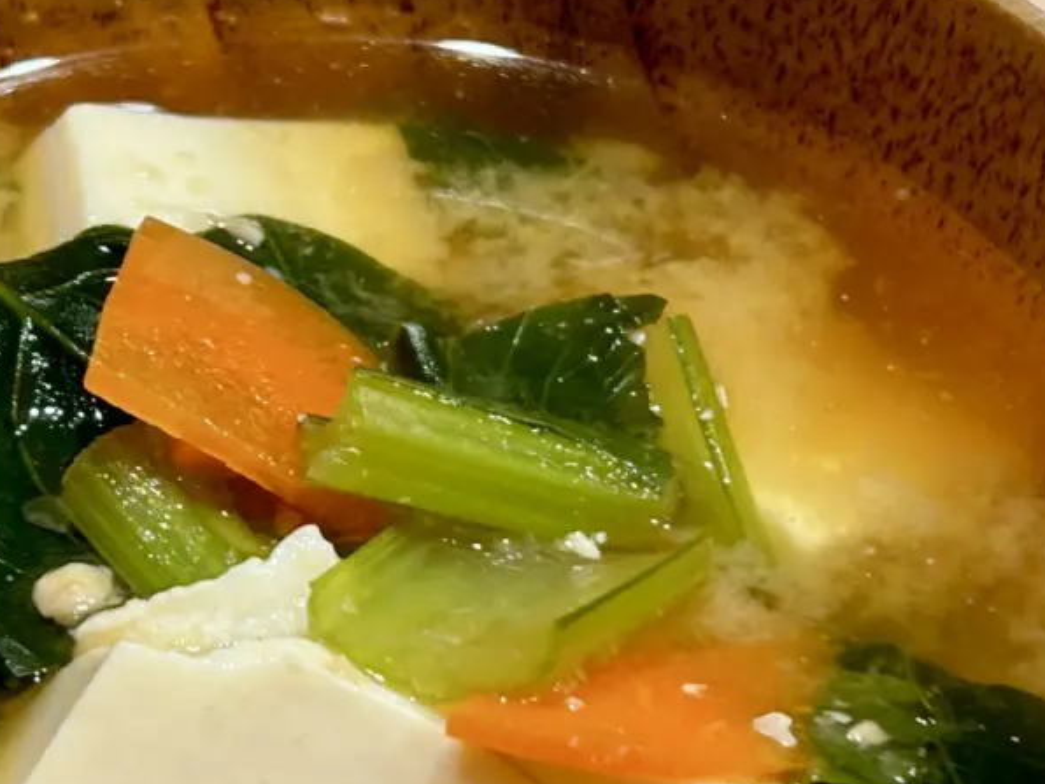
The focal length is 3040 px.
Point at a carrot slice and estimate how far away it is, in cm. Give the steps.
Position in the image: (656, 712)
Endpoints: (449, 730), (803, 700)
Size in the image = √((803 − 449)² + (730 − 700)²) = 355 px
Actual size ≈ 2.0 cm
Distance = focal length × actual size / size in the image = 3040 × 2.0 / 355 = 17.1 cm
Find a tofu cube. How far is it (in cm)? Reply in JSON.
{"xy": [237, 776], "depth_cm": 16.5}
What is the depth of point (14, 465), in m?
0.18
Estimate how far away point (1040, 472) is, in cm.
18.4
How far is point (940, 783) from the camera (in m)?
0.16
